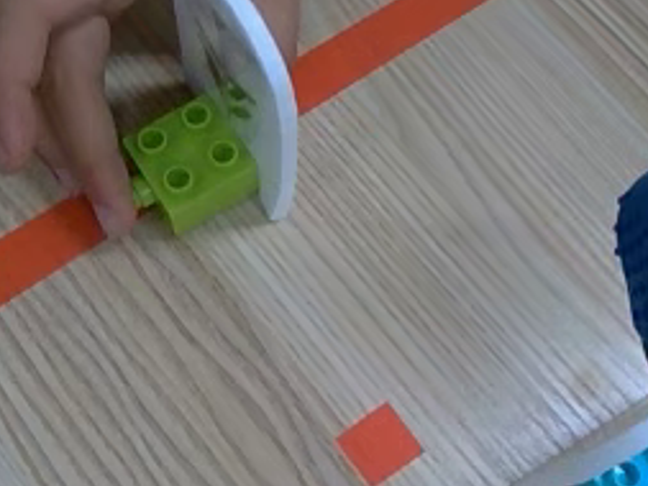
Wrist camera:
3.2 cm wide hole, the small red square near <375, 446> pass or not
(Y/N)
Y.
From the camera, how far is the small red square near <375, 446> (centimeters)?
30.8 cm.
